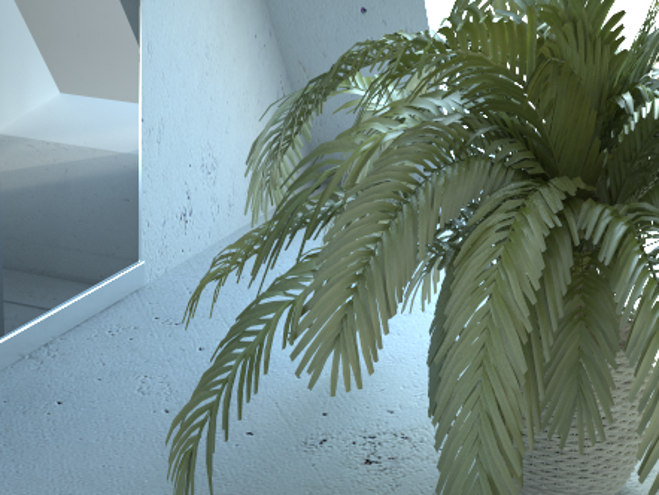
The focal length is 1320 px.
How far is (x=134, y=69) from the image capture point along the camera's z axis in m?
2.71

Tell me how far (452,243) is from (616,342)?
280mm

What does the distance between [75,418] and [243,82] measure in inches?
46.9

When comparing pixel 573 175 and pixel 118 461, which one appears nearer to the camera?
pixel 573 175

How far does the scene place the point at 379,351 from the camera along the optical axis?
8.50 feet

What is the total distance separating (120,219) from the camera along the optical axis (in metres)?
2.75

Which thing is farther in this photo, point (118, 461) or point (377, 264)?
point (118, 461)

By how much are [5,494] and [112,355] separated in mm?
546

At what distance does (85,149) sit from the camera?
2.58 m

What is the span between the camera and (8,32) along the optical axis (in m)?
2.29

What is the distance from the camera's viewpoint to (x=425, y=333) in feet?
8.83

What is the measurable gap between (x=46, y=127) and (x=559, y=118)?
104 cm

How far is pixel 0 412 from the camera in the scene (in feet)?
7.44

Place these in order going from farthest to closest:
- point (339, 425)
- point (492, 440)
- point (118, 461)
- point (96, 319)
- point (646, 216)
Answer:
1. point (96, 319)
2. point (339, 425)
3. point (118, 461)
4. point (646, 216)
5. point (492, 440)

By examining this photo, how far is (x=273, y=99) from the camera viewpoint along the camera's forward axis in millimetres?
3388

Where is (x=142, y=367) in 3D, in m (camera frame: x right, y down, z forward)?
(-0.34, 0.22, 2.47)

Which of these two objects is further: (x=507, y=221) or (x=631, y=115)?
(x=631, y=115)

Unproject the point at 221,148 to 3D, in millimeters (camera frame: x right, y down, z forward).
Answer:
(-255, -235, 3147)

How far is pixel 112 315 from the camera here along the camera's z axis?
2.72 metres

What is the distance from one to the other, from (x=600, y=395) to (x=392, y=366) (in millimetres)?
841

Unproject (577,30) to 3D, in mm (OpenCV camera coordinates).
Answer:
(327, -286, 1722)

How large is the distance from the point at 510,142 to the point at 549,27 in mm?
169

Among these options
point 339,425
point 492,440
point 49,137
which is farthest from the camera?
point 49,137
